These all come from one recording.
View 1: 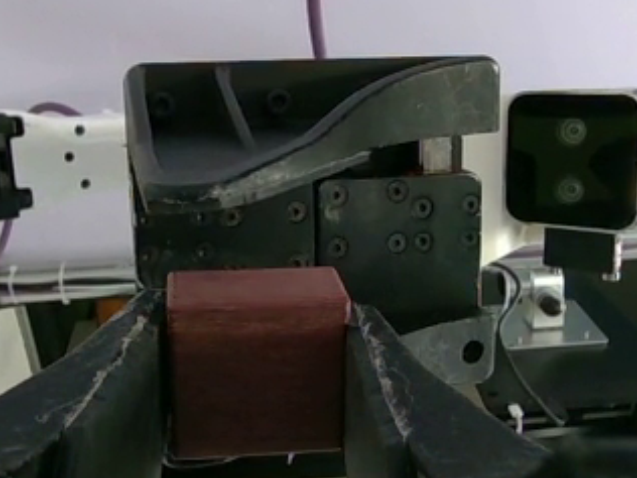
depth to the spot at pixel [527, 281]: 0.874 m
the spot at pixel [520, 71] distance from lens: 0.797 m
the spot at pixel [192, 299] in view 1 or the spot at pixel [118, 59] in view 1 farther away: the spot at pixel [118, 59] in view 1
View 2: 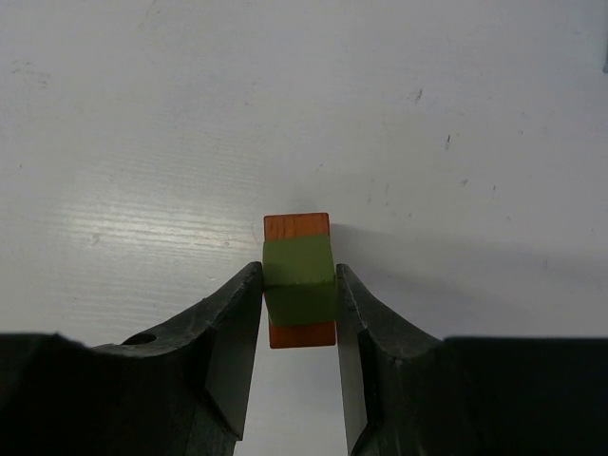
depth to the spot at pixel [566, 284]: 0.240 m
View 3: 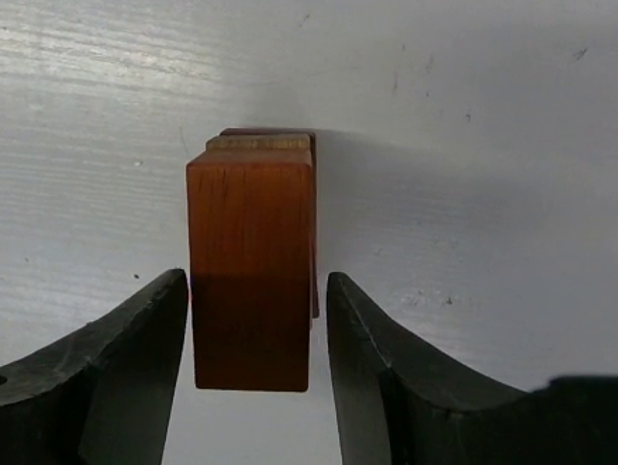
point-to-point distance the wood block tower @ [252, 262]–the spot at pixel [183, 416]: 0.124 m
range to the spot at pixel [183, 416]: 0.229 m
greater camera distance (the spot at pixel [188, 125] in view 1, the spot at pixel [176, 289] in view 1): the spot at pixel [188, 125] in view 1
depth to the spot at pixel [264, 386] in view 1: 0.099 m
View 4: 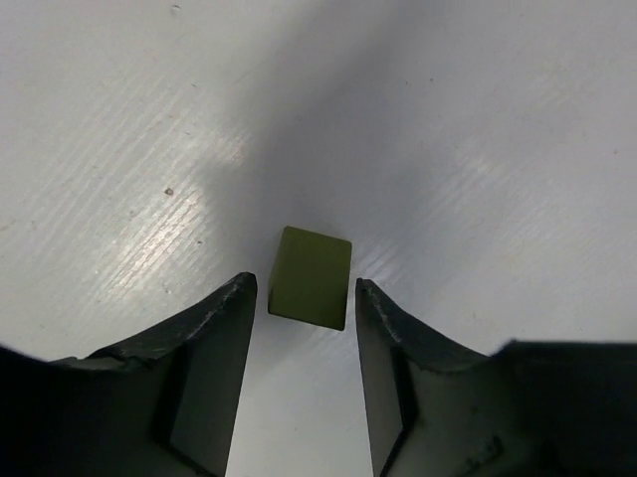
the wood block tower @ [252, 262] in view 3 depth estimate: 0.133 m
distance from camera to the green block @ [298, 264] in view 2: 0.151 m
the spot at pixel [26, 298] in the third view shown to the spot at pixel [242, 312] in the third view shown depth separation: 0.078 m
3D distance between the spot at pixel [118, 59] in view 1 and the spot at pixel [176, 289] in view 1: 0.685 m
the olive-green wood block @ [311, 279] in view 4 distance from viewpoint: 0.149 m
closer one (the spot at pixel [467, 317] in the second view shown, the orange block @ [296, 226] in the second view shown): the orange block @ [296, 226] in the second view shown
